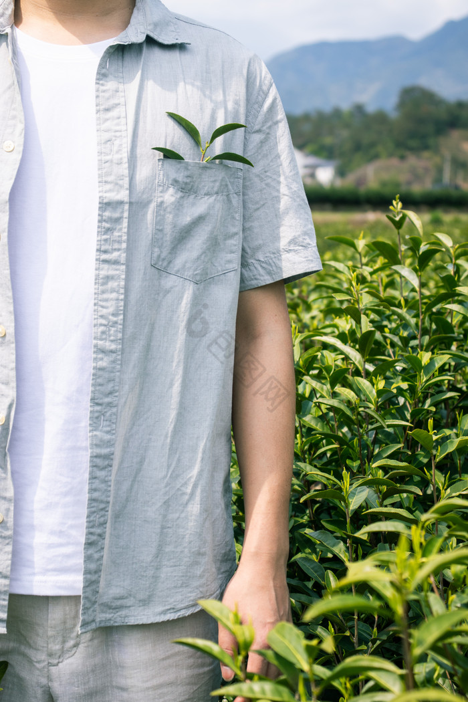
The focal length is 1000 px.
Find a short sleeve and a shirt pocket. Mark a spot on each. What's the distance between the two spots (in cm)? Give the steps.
Short sleeve: at (275, 200), depth ≈ 121.2 cm
Shirt pocket: at (197, 219), depth ≈ 116.9 cm
Difference in the image plane ≈ 9.7 cm
Depth difference = 121.2 - 116.9 = 4.3 cm
Straight-line distance = sqrt(difference in the image plane^2 + depth difference^2) = sqrt(9.7^2 + 4.3^2) = 10.6 cm
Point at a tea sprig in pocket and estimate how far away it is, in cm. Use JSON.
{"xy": [207, 144], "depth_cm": 115.5}
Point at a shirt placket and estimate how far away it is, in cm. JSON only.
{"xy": [107, 314], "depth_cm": 111.5}
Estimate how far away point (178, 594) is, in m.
1.14
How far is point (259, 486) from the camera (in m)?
1.16
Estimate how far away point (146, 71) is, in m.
1.17
